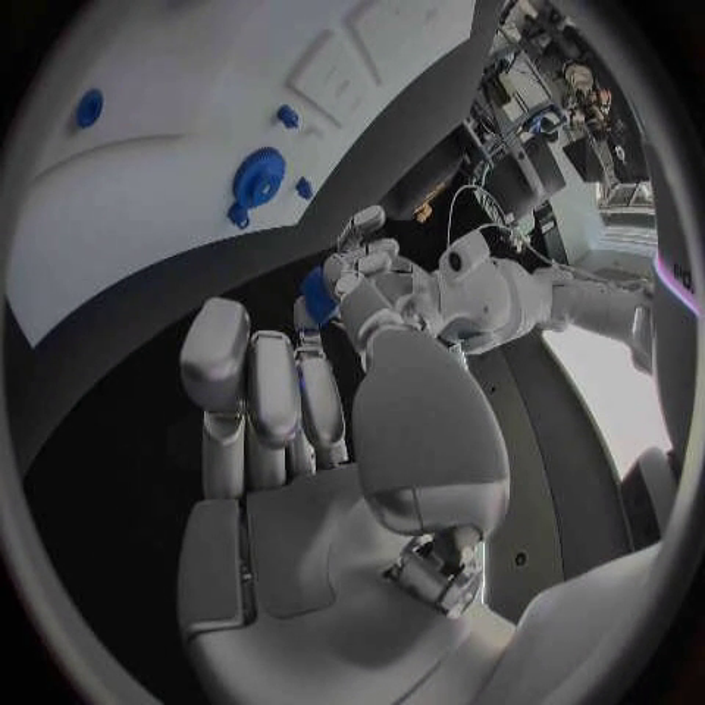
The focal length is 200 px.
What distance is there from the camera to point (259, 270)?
38.6 centimetres

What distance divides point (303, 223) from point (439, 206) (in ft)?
8.788

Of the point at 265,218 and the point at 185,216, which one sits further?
the point at 265,218

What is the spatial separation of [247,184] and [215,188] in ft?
0.105

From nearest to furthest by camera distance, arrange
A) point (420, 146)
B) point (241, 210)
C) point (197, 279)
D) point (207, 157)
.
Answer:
point (207, 157) → point (241, 210) → point (197, 279) → point (420, 146)

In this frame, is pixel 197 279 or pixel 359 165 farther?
pixel 359 165

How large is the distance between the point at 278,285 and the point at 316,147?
72.4 centimetres

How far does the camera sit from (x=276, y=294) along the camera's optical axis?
833 millimetres

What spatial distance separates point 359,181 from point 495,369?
265.3 cm

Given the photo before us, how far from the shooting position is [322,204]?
0.358 metres

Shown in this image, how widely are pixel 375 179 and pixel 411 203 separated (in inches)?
41.13

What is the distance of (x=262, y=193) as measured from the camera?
16.7 cm

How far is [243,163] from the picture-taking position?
0.453 feet

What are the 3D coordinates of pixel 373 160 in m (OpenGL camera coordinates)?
(0.056, 0.317, -0.335)

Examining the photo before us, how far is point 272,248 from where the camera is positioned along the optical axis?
1.155ft

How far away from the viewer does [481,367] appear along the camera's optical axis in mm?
2381

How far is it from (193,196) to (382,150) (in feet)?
1.169

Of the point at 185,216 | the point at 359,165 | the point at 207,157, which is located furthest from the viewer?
the point at 359,165

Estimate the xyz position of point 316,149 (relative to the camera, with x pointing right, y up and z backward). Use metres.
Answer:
(-0.038, 0.203, -0.196)

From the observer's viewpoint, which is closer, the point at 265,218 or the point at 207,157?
the point at 207,157

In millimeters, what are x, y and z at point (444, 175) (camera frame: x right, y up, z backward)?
(687, 999, -1087)

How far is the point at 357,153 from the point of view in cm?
27.4

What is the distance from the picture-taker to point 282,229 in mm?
325
